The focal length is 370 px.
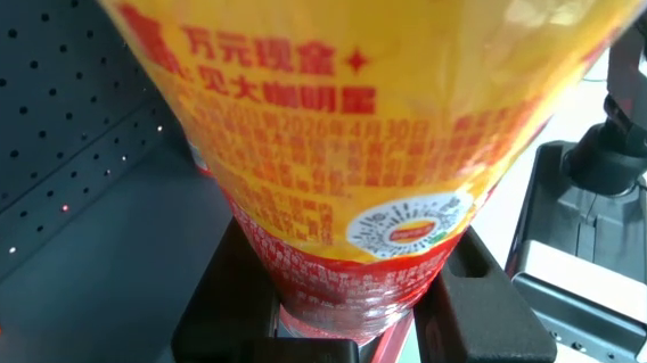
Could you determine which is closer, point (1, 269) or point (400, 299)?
point (400, 299)

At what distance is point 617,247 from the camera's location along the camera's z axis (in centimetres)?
45.0

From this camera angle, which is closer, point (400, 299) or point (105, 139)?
point (400, 299)

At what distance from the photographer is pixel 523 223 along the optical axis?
1.577 feet

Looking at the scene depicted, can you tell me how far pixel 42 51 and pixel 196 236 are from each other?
188 mm

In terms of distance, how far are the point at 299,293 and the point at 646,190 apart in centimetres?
58.5

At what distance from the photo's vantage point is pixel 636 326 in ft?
1.30

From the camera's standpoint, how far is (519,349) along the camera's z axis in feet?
0.22

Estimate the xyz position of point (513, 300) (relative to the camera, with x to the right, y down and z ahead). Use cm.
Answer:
(3.8, 2.4, 7.6)

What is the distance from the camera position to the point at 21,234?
296 mm

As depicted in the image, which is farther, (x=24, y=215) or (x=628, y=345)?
(x=628, y=345)

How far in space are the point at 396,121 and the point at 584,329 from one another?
1.610 feet

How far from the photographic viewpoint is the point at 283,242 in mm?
60

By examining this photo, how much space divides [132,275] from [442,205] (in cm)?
33.4

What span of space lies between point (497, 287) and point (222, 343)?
0.06 metres

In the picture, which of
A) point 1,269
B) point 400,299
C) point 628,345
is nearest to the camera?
point 400,299

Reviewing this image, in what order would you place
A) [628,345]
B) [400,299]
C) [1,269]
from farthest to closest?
[628,345]
[1,269]
[400,299]

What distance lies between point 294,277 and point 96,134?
12.81 inches

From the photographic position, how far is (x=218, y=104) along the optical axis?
0.04m

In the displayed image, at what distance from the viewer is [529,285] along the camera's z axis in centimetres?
42.6

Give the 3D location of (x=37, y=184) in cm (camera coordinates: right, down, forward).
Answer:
(-23.4, 0.3, 29.4)

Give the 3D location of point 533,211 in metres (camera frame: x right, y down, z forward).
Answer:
(0.269, 0.038, 0.485)

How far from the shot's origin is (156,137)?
38.4cm
